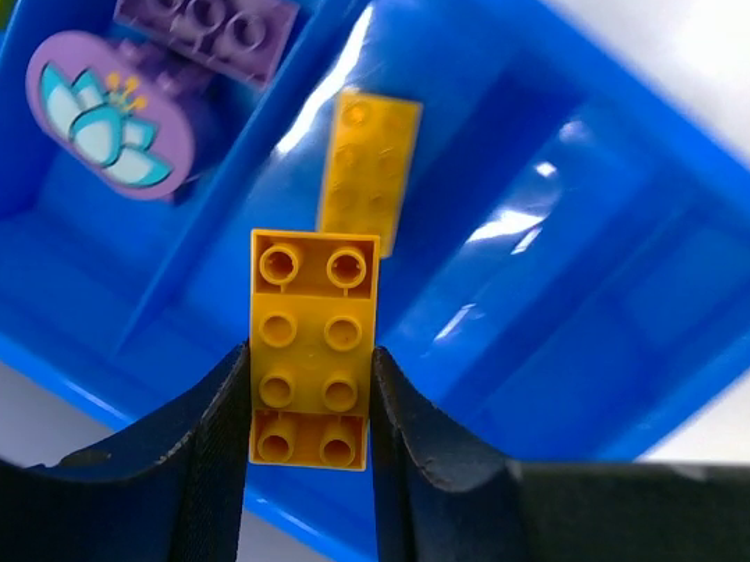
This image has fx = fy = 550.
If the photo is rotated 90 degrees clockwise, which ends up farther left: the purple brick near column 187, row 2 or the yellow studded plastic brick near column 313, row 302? the yellow studded plastic brick
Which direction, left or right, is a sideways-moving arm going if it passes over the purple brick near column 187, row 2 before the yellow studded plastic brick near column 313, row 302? right
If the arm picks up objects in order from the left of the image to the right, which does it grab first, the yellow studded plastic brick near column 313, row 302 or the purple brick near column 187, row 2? the purple brick
